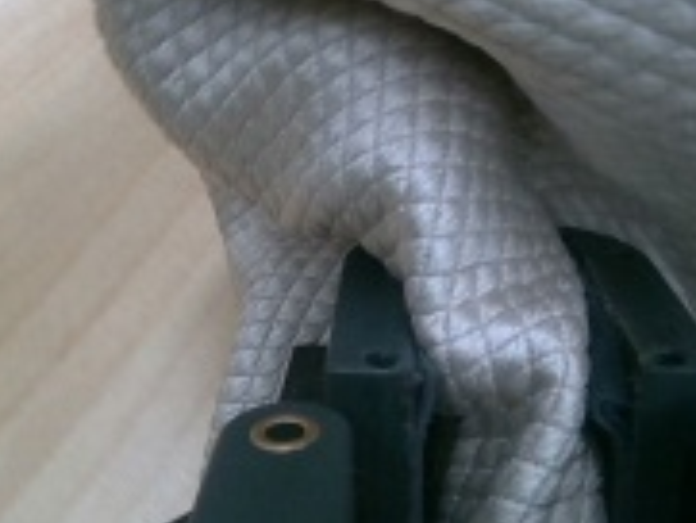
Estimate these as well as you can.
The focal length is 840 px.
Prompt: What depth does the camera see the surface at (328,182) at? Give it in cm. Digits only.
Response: 9.5

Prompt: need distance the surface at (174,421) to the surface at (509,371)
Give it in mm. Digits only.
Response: 91

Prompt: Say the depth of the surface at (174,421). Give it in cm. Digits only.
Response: 15.6

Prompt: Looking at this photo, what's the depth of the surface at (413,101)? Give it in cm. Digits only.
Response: 8.9

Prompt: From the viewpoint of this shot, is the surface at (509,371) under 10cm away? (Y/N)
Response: Y

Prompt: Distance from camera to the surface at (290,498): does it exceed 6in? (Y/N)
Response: N

